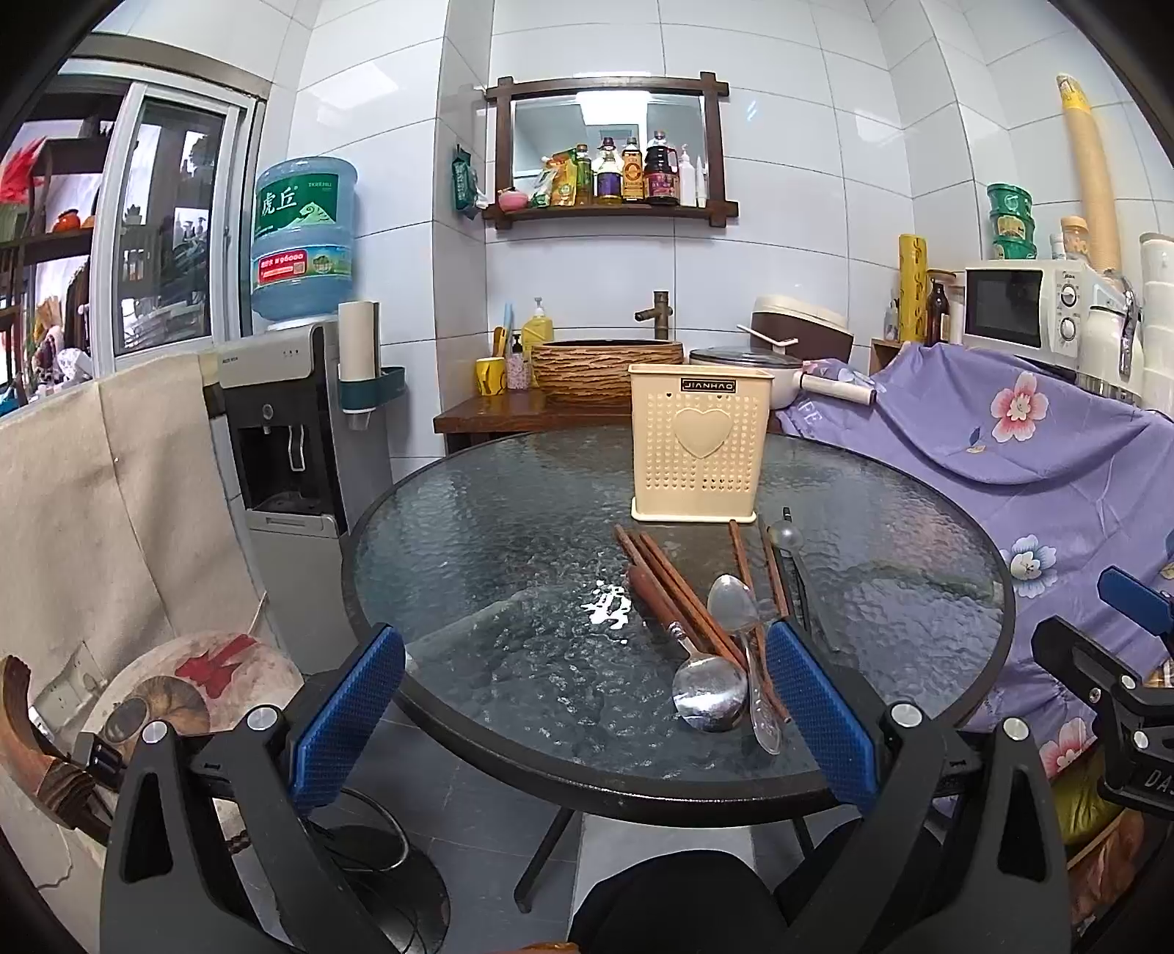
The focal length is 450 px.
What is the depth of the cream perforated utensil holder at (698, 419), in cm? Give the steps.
Real size ~ 12.9 cm
Opposite edges: (634, 442), (762, 444)
Apparent size = sqrt((762 - 634)**2 + (444 - 442)**2) = 128 px
Depth = focal length * real size / apparent size = 450 * 12.9 / 128 = 45.4 cm
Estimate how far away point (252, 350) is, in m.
0.731
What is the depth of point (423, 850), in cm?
66.9
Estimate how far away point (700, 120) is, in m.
1.035
